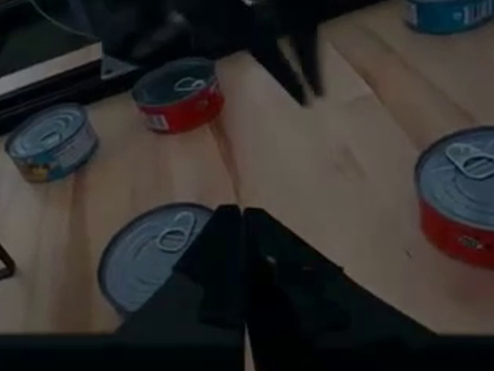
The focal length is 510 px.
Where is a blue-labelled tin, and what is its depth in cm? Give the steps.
Pixel: (50, 147)
Endpoints: (14, 163), (91, 125)
Apparent size = √((91 - 14)² + (163 - 125)²) = 86 px
Actual size ≈ 7.7 cm
Distance = focal length × actual size / apparent size = 510 × 7.7 / 86 = 45.7 cm
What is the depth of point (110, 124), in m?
0.52
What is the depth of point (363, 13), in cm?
54.7
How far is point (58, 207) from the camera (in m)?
0.43
